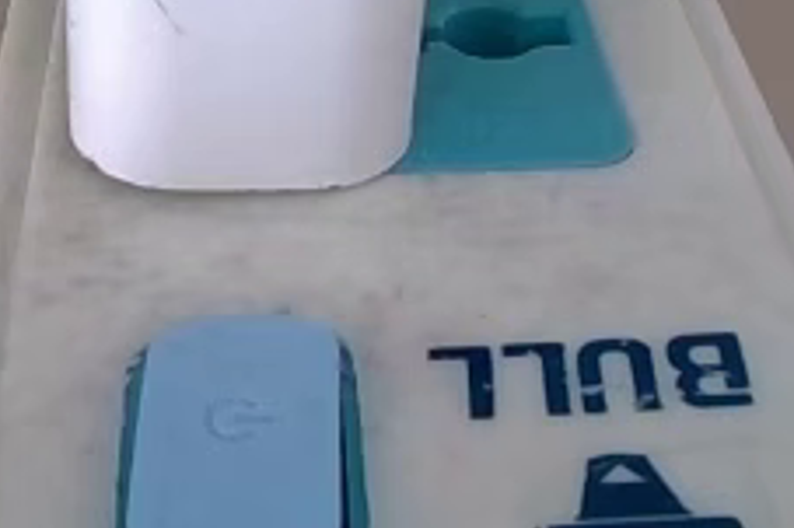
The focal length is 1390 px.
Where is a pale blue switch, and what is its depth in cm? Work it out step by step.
Location: (232, 487)
Opposite edges: (127, 468), (341, 468)
Apparent span = 341 - 127 = 214 px
True span ≈ 1.1 cm
Depth = focal length · true span / apparent span = 1390 · 1.1 / 214 = 7.1 cm
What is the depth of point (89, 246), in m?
0.08
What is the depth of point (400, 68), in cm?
8.6
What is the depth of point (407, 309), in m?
0.08
